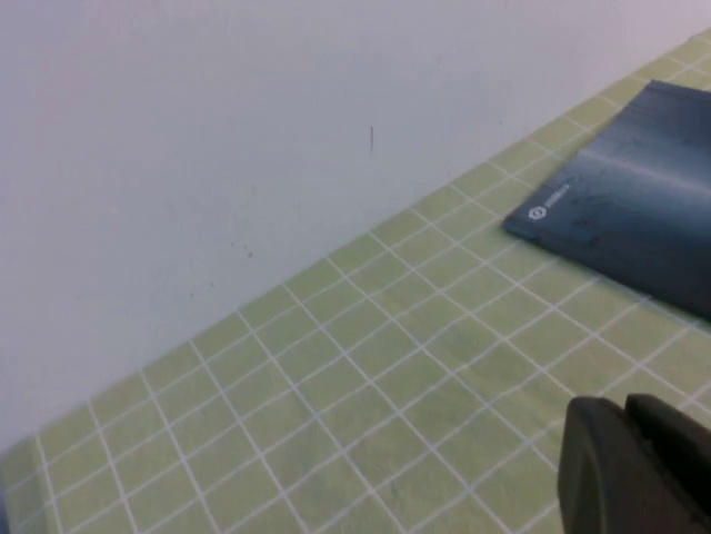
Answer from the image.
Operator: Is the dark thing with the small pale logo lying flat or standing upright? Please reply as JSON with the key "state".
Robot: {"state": "lying flat"}
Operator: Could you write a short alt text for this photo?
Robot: A tilted view of a greenish tiled surface with pale grid lines beside a plain, light-coloured wall.
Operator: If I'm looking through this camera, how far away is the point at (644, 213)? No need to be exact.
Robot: 0.60 m
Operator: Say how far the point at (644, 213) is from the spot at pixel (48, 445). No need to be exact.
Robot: 0.56 m
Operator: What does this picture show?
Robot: It shows a dark, flat item with a small pale logo resting on a greenish tiled surface next to a pale wall, with part of a dark gripper in the bottom right corner.
